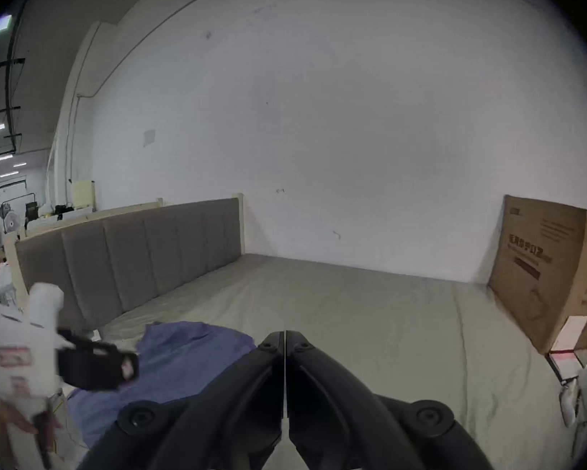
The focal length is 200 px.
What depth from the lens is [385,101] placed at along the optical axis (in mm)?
825

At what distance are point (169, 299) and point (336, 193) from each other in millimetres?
911

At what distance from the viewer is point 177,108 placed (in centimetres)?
129.2

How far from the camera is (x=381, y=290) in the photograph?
792mm

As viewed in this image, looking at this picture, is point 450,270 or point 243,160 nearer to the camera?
point 450,270

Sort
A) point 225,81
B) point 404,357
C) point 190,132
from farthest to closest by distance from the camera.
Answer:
point 190,132
point 225,81
point 404,357

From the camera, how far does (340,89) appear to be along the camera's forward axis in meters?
0.890

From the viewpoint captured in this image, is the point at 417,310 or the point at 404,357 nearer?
the point at 404,357

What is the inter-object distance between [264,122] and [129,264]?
1.007 metres

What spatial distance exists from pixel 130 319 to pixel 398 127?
4.531 feet

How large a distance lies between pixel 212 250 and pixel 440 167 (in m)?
1.218

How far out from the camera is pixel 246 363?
0.240ft

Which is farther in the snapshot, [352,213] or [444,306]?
[352,213]

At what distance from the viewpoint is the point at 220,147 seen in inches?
48.30

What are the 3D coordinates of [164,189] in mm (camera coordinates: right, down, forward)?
(-1095, -410, 1509)

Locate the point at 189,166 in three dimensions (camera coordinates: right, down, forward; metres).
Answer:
(-0.763, -0.525, 1.353)

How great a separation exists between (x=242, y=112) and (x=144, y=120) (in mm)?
1261

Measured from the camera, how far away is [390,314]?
0.614 meters

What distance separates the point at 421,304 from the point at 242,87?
151.6cm

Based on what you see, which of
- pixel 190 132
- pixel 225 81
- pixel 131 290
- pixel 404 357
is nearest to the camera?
pixel 404 357

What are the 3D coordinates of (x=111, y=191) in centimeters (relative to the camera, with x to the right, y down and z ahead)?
(-245.3, -64.3, 201.0)

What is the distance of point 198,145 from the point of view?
1286 millimetres

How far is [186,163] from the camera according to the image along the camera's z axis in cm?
136.0
